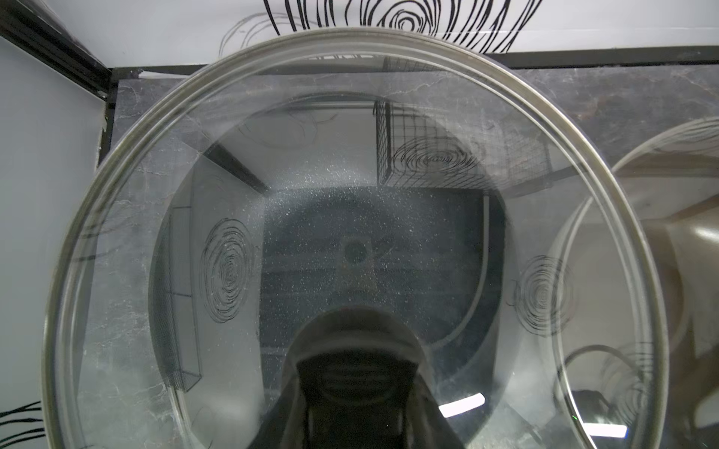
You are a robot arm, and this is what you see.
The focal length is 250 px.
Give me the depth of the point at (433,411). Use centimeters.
About 7 centimeters from the camera.
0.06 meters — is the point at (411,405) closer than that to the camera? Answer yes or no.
no
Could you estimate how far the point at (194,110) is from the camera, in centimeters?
Roughly 13 centimeters.
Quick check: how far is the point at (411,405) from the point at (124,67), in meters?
I get 0.53 meters.
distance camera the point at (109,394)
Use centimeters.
Maybe 28 centimeters.
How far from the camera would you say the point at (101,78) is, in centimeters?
35 centimeters, roughly.
